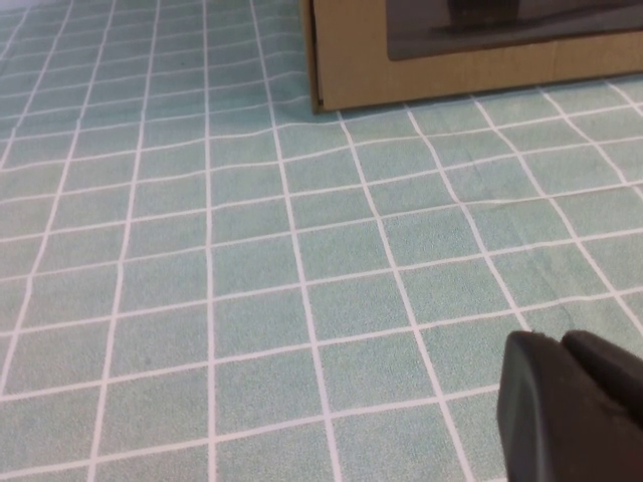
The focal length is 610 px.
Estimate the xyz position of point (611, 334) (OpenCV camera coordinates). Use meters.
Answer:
(0.128, 0.037, 0.266)

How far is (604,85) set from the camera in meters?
0.419

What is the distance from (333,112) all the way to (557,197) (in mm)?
163

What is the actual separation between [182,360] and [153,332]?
0.079ft

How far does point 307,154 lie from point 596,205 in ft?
0.558

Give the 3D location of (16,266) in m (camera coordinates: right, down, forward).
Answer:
(-0.161, 0.009, 0.330)

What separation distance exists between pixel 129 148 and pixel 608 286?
30.2 cm

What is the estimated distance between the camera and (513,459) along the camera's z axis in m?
0.108

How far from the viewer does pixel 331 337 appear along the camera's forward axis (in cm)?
27.6

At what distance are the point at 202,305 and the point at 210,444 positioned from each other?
2.99 inches

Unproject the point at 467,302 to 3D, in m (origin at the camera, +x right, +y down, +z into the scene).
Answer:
(0.071, 0.025, 0.285)

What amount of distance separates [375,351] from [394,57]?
212mm

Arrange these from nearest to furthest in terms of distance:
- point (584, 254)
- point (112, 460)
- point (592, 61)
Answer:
point (112, 460)
point (584, 254)
point (592, 61)

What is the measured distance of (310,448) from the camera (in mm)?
236

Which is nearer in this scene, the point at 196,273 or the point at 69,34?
the point at 196,273

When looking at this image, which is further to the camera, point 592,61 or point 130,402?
point 592,61

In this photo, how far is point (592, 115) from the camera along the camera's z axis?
0.393 m

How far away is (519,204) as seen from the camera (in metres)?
0.335

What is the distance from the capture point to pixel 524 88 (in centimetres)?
42.5

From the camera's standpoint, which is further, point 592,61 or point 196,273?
point 592,61

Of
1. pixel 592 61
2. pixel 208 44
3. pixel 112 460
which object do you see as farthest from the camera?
pixel 208 44

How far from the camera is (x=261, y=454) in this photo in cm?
23.6

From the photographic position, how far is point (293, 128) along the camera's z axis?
1.355 ft
